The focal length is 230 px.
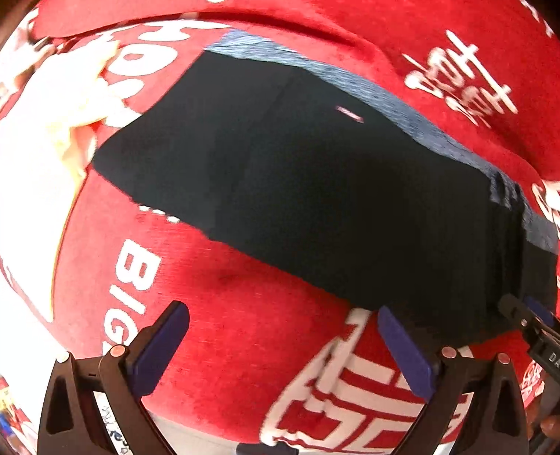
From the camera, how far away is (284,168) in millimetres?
150

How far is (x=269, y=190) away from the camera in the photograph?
5.73 inches

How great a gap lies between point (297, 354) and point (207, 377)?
74mm

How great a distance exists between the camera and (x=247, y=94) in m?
0.151

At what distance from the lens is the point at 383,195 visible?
16.3 centimetres

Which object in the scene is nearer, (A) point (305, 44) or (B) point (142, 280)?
(B) point (142, 280)

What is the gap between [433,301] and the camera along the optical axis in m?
0.147

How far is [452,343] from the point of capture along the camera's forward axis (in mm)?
141

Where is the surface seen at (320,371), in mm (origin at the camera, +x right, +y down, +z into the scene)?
(34, 121, 162)

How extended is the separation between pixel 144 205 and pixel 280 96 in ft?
0.409

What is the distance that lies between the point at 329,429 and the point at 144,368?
0.201 m

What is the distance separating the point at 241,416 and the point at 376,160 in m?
0.248

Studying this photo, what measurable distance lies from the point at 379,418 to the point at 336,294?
0.152 metres

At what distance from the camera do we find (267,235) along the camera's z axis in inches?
5.52

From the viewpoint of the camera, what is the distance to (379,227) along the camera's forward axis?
0.156 metres

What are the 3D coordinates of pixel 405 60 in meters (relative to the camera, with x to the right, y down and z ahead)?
(0.175, -0.238, 0.218)

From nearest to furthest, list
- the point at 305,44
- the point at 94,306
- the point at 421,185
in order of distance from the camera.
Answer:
the point at 94,306
the point at 421,185
the point at 305,44

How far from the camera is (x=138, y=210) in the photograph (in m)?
0.147

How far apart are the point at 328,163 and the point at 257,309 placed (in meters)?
0.115

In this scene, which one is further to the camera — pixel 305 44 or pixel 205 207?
pixel 305 44

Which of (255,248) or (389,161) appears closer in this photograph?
(255,248)

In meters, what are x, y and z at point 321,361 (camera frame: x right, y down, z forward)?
(0.034, 0.109, 0.161)

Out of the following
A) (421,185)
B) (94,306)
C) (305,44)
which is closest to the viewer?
(94,306)
